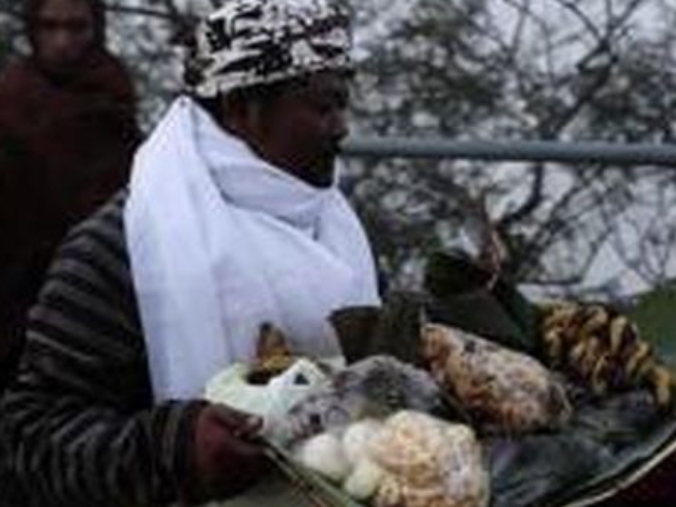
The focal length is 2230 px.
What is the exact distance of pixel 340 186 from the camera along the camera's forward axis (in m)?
4.98

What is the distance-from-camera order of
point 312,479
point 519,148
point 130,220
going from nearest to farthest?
point 312,479 → point 130,220 → point 519,148

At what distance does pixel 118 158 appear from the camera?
4.66 m

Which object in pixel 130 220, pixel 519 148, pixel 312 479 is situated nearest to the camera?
pixel 312 479

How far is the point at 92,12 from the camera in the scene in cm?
489

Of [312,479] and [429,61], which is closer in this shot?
[312,479]

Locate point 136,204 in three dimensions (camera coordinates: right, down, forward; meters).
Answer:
(-0.26, -0.06, 2.85)

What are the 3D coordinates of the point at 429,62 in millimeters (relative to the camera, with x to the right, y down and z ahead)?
(221, -461, 5396)

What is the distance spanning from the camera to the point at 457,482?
241 centimetres

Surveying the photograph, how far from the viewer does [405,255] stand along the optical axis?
4.99m

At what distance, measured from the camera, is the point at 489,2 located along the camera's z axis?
5395mm

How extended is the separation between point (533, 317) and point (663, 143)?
2268 millimetres

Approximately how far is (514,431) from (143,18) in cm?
324

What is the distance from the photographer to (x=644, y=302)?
286cm

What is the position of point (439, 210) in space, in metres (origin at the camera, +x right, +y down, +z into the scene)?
(0.23, -0.10, 4.98)

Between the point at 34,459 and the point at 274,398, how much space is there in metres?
0.43

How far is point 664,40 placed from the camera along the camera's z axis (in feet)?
17.4

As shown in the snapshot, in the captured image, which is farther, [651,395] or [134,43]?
[134,43]

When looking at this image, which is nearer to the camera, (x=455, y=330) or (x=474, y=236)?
(x=455, y=330)

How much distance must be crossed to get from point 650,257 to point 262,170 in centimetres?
213

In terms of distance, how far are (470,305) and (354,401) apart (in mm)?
272

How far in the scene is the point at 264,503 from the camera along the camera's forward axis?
8.45 feet

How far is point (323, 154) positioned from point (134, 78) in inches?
107
